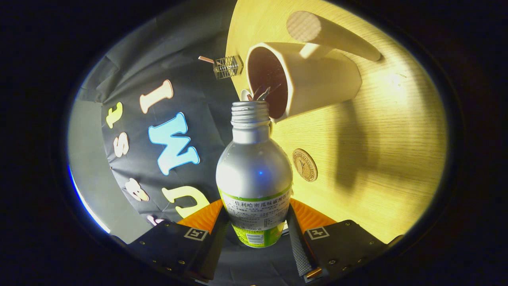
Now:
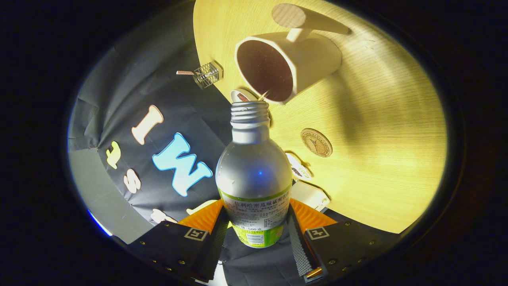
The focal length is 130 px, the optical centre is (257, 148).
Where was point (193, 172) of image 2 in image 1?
[181, 154]
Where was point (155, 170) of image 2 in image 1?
[147, 141]
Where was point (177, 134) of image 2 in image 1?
[180, 114]
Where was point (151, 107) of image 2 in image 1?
[166, 81]
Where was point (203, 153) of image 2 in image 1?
[197, 139]
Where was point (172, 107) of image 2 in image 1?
[184, 87]
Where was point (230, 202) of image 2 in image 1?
moved
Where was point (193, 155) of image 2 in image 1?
[188, 138]
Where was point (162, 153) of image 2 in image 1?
[160, 127]
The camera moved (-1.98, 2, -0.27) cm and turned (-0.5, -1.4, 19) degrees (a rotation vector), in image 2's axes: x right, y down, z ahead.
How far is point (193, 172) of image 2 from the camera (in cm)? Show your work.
Same point in image 1: (181, 154)
Lens distortion: too large to triangulate
Depth by eye ≈ 67.1 cm
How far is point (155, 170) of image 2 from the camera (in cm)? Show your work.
Same point in image 1: (147, 141)
Lens distortion: too large to triangulate
Depth by eye ≈ 63.2 cm
